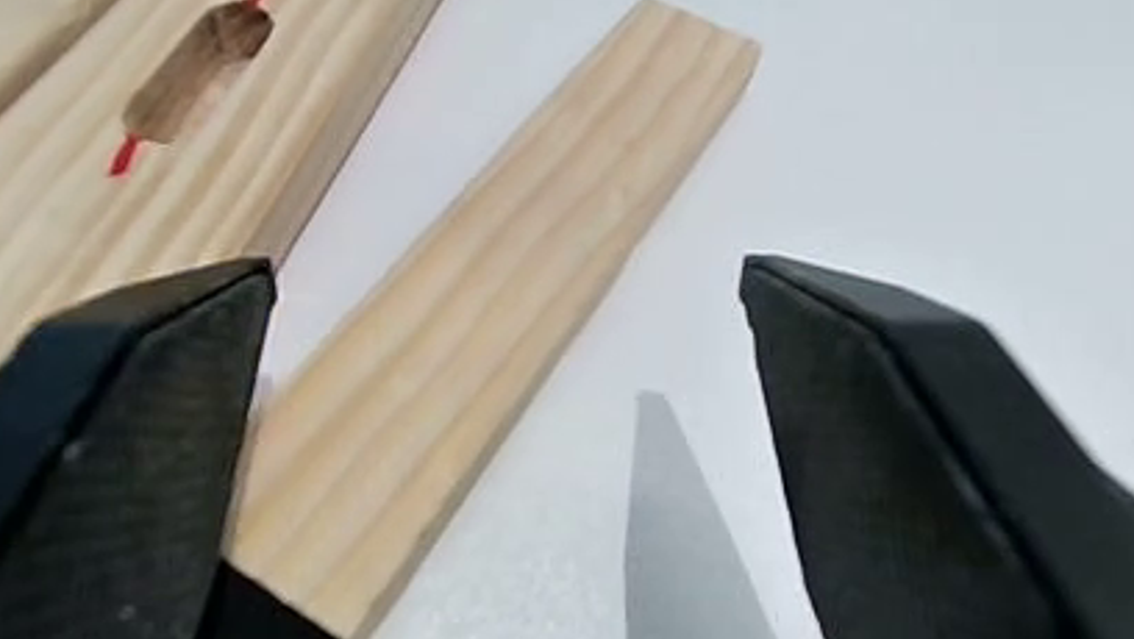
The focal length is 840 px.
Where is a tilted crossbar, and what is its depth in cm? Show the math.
Position in the image: (510, 265)
Edges: (338, 330), (501, 441)
Apparent size = sqrt((501 - 338)**2 + (441 - 330)**2) = 197 px
True size ~ 2.8 cm
Distance from the camera = focal length * true size / apparent size = 840 * 2.8 / 197 = 11.9 cm
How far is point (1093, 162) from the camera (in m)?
0.15
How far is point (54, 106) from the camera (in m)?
0.12
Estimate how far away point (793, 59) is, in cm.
16.6
